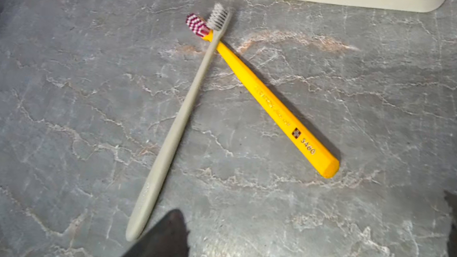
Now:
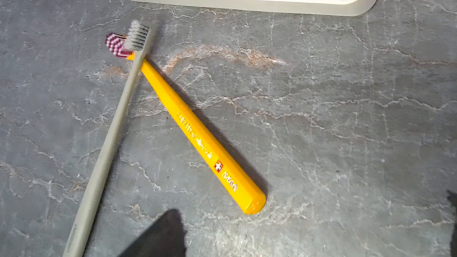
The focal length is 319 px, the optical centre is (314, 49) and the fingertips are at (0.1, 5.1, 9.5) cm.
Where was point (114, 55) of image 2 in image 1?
[193, 33]
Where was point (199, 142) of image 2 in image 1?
[276, 112]
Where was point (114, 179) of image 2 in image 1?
[185, 145]
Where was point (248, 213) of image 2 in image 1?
[323, 176]
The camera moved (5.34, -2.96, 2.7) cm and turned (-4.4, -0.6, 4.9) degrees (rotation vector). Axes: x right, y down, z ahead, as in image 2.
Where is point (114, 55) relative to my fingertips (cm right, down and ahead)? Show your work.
Same point in image 1: (193, 33)
Lens distortion: small
Corrected for the turn = (193, 33) rotated by (4.4, 0.6, -4.9) degrees = (194, 19)
Shift in x = 194 - 114 = 80 px
Pixels from centre = 194 - 314 = -120 px
Depth = (focal length * move right - pixels from centre * move ahead) / shift = (319 * 5.34 - (-120) * 2.7) / 80 = (1703.46 - (-324)) / 80 = 2027.46 / 80 = 25.3 cm
Right of the camera = (x - centre x) * depth / focal length = (114 - 314) * 25.3 / 319 = -15.9 cm
Down from the camera = (y - centre y) * depth / focal length = (55 - 49) * 25.3 / 319 = 0.5 cm
Offset = (right, down, depth) - fingertips = (-15.9, 0.5, 25.3) - (0.1, 5.1, 9.5) = (-16.0, -4.6, 15.8) cm
Between the fingers? no
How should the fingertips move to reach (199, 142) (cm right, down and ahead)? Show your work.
Same point in image 1: (276, 112)
Lens distortion: small
Corrected for the turn = (276, 112) rotated by (4.4, 0.6, -4.9) degrees = (284, 90)
Shift in x = 284 - 199 = 85 px
Pixels from centre = 284 - 314 = -30 px
Depth = (focal length * move right - pixels from centre * move ahead) / shift = (319 * 5.34 - (-30) * 2.7) / 85 = (1703.46 - (-81)) / 85 = 1784.46 / 85 = 21.0 cm
Right of the camera ~ -7.6 cm
Down from the camera ~ 5.7 cm
Offset = (right, down, depth) - fingertips = (-7.6, 5.7, 21.0) - (0.1, 5.1, 9.5) = (-7.7, 0.6, 11.5) cm
Between the fingers? no
